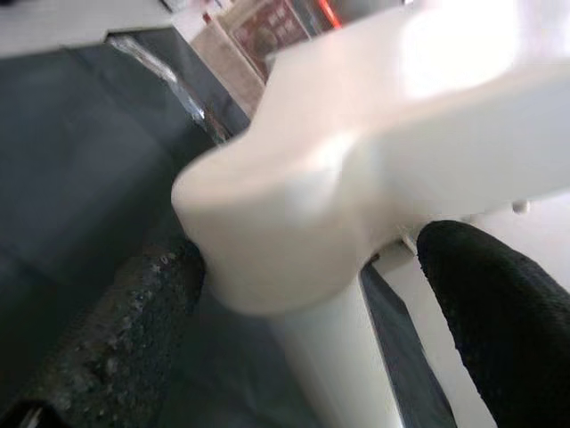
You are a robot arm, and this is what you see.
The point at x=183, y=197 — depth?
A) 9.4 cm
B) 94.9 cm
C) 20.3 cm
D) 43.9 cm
A
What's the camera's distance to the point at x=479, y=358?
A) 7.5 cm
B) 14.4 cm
A
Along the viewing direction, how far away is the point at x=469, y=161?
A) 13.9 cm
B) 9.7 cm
B
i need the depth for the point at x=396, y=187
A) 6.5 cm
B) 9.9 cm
B
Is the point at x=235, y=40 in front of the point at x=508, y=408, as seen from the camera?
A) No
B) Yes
A
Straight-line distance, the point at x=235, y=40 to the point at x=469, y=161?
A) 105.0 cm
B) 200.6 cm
A
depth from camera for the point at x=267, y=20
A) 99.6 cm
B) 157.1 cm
A
